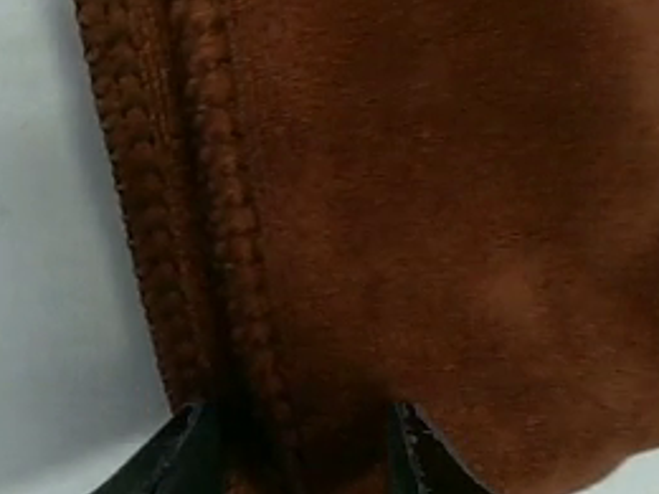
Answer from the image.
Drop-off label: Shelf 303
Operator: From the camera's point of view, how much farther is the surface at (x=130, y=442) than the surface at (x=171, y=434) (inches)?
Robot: 1.3 inches
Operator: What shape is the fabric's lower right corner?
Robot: It is rounded.
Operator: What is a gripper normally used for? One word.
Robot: Grasping
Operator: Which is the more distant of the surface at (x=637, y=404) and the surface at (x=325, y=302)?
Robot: the surface at (x=637, y=404)
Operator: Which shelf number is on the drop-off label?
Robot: Shelf 303
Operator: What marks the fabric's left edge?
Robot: Thick rows of stitching run along it.
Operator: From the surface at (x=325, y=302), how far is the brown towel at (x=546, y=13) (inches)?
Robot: 2.1 inches
